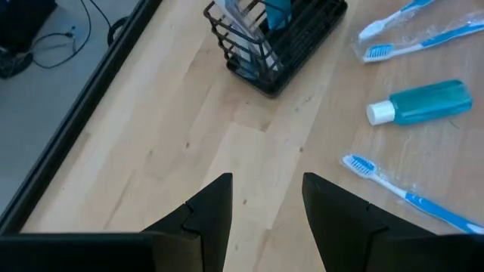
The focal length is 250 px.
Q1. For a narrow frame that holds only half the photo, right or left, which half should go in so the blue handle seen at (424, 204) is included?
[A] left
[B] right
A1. B

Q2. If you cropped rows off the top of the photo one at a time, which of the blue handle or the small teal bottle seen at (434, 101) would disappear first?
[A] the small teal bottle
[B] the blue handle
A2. A

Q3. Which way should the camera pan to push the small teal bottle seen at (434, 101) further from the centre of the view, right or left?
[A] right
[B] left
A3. B

